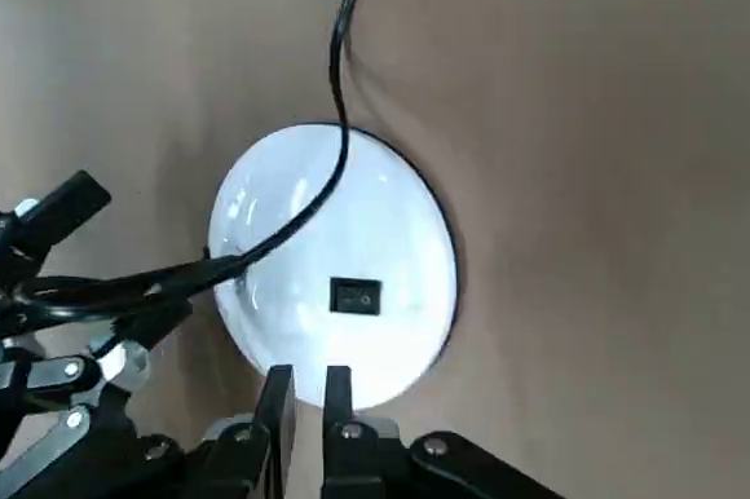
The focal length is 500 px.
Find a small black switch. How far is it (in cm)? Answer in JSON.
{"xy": [354, 296], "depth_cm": 22.4}
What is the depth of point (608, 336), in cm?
18.3
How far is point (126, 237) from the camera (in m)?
0.33
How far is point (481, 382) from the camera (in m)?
0.21
